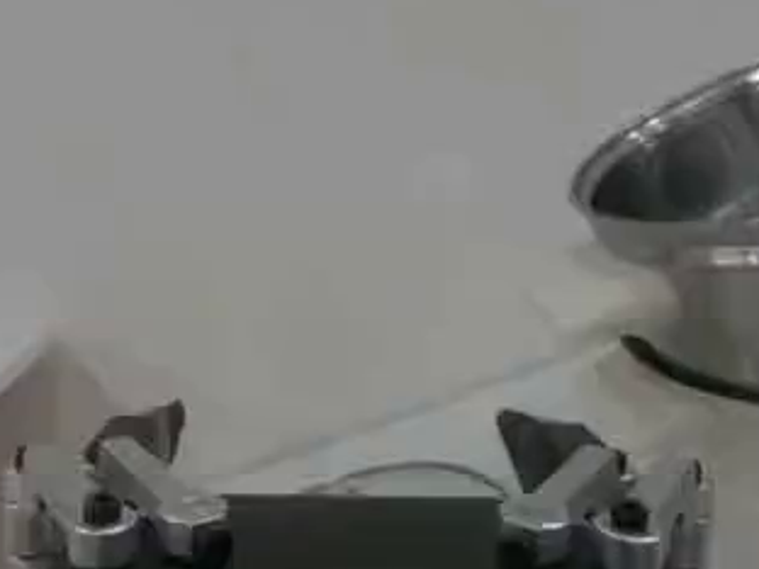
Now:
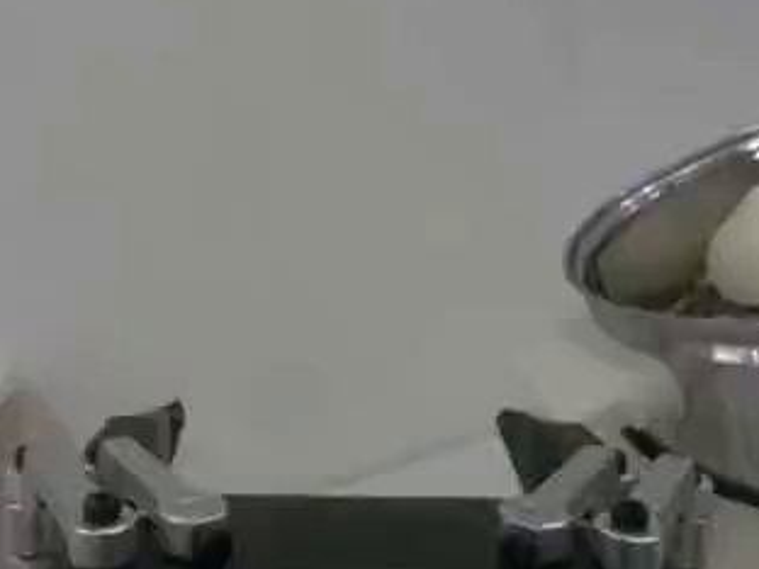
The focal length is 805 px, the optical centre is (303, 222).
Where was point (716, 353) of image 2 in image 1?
[715, 259]
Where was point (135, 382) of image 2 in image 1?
[162, 344]
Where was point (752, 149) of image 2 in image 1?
[756, 80]
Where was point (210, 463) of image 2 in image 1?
[236, 417]
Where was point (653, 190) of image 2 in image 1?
[659, 123]
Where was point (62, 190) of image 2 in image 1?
[88, 153]
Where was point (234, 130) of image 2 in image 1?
[253, 87]
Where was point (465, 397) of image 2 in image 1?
[486, 342]
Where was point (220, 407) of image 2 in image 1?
[248, 358]
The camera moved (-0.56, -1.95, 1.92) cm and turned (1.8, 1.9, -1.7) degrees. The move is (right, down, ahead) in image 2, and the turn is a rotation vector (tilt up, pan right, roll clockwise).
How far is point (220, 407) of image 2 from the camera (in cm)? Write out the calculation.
In image 1: (248, 358)
Lens distortion: small
With the camera's turn undone = (248, 358) rotated by (-1.8, -1.9, 1.7) degrees = (216, 382)
Shift in y = 382 - 407 = -25 px
Pixels from centre = 382 - 222 = 160 px
Depth = (focal length * move down - pixels from centre * move ahead) / shift = (805 * (-1.95) - 160 * 1.92) / (-25) = (-1569.75 - 307.2) / (-25) = -1876.95 / (-25) = 75.1 cm
